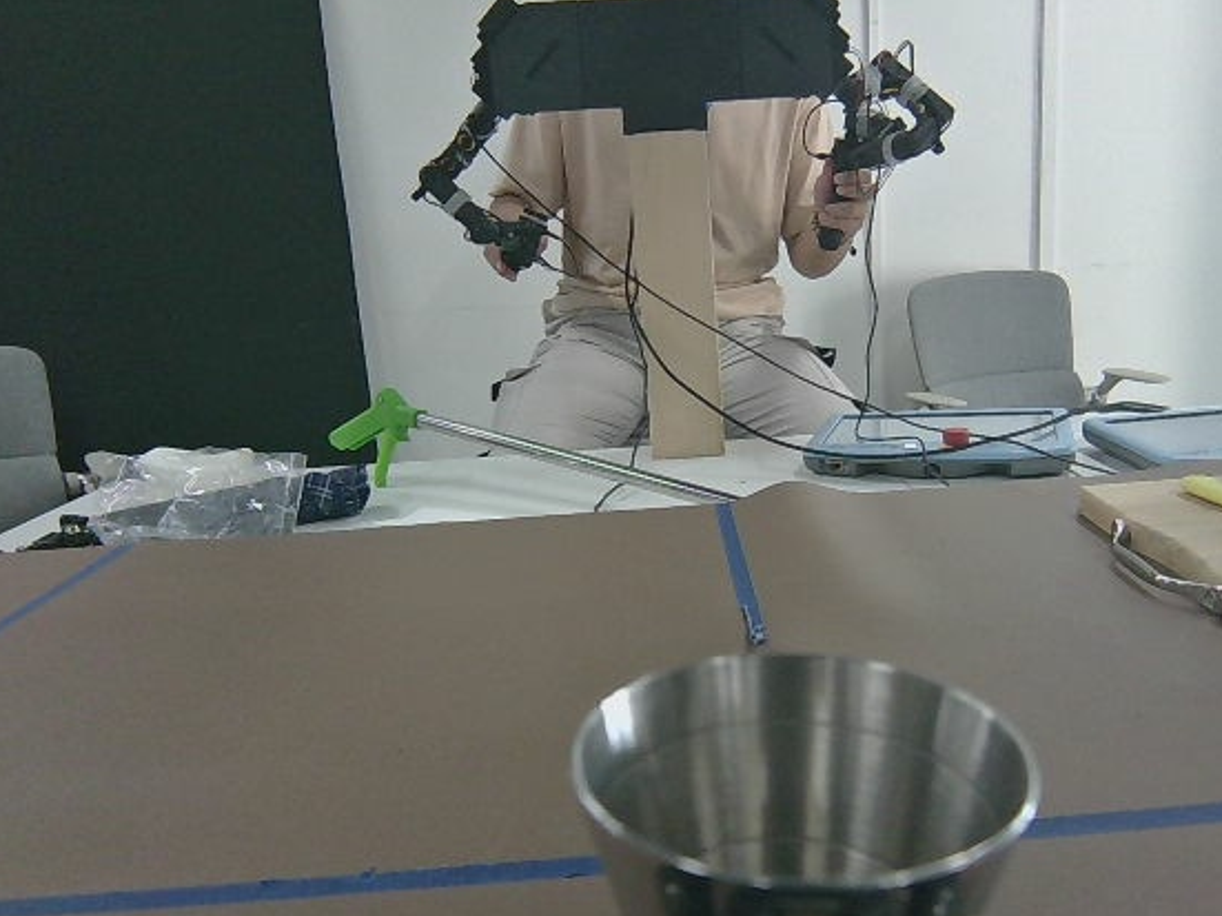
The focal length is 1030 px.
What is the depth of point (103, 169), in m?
2.269
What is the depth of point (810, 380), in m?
1.580
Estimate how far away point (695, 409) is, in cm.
129.0
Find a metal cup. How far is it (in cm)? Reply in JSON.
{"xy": [806, 821], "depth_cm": 27.0}
